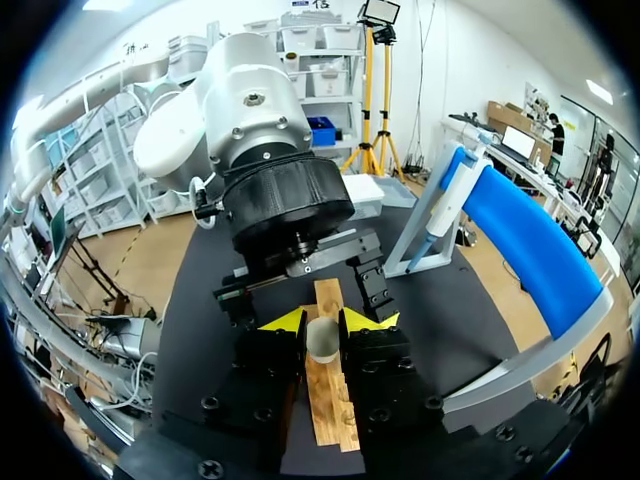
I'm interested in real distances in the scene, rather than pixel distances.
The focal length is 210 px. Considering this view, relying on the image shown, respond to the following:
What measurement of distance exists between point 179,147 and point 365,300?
23.3cm

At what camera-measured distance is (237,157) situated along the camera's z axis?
0.477ft

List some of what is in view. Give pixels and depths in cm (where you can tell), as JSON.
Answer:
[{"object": "blue stand", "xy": [529, 250]}, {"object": "pipette", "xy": [446, 200], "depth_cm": 22.5}]

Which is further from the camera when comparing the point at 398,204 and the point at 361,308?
the point at 398,204

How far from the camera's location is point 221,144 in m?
0.137

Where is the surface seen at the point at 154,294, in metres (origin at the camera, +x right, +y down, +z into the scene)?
(-1.340, 0.483, 1.214)

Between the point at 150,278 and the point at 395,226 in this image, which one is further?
the point at 150,278

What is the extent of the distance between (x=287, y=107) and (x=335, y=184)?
9.9cm

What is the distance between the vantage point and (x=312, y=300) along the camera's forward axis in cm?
37.5

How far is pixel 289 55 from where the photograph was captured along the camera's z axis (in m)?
1.051

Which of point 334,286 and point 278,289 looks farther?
point 278,289

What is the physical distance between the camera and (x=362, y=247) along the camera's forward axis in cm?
15.8

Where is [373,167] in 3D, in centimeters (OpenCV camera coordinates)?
(45.6, -61.1, 185.7)

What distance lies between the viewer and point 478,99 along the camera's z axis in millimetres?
1877

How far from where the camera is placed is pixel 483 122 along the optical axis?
2.105m

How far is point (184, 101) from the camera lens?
158 mm

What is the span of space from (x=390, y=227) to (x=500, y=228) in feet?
1.138

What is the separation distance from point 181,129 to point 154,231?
7.863 ft
